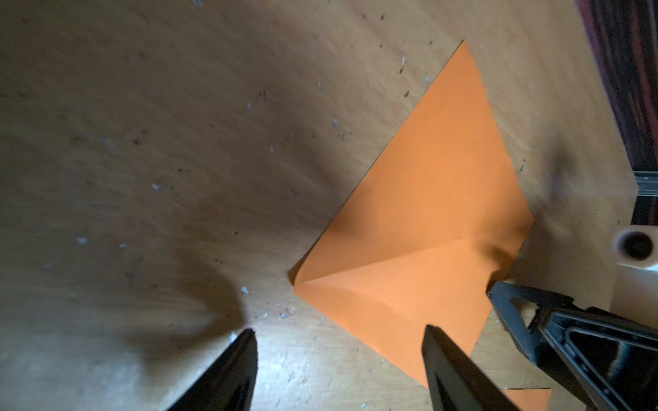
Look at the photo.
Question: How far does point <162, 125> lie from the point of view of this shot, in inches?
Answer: 3

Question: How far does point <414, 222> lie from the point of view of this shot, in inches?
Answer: 6

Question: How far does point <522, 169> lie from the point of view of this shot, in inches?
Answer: 9

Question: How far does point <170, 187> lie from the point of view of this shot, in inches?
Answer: 3

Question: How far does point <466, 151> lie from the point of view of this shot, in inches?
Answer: 7

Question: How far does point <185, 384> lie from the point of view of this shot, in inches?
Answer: 4

